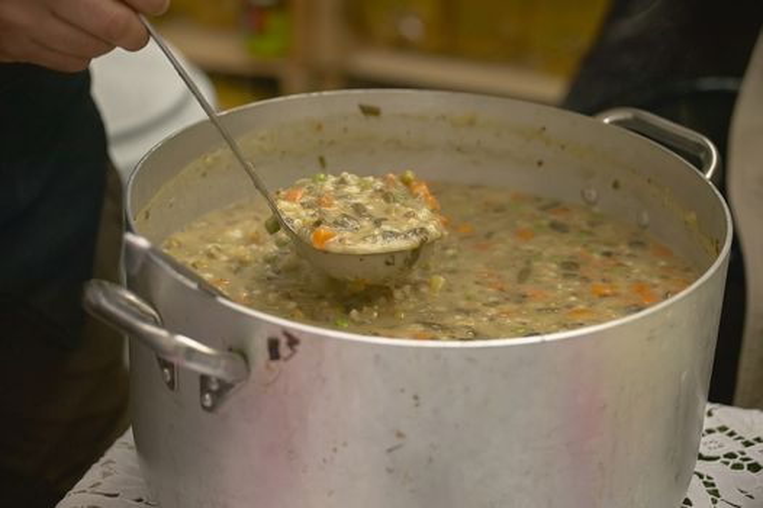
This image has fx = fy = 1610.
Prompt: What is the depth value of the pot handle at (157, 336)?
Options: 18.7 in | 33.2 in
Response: 33.2 in

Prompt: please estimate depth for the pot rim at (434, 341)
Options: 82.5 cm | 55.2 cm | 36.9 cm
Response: 82.5 cm

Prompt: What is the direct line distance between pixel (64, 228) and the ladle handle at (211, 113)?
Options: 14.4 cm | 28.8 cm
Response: 28.8 cm

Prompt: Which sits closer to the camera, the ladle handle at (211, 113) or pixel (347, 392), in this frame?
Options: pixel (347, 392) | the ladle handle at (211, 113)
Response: pixel (347, 392)

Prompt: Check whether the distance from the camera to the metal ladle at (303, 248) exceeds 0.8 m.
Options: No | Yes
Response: Yes

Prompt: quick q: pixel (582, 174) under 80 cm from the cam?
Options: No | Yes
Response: No

